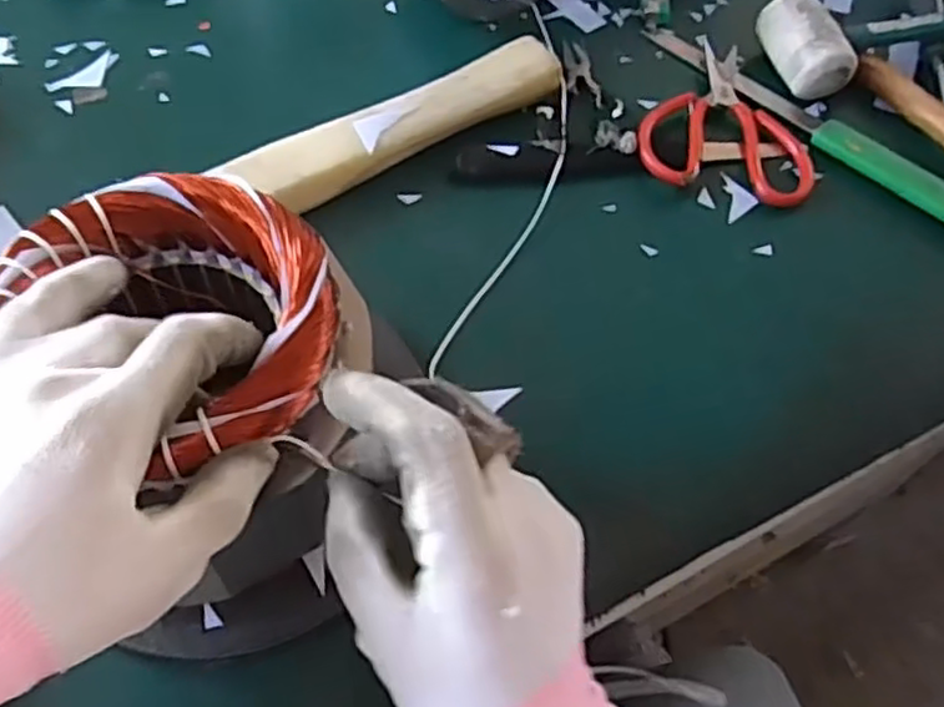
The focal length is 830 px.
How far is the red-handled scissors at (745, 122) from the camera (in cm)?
57.1
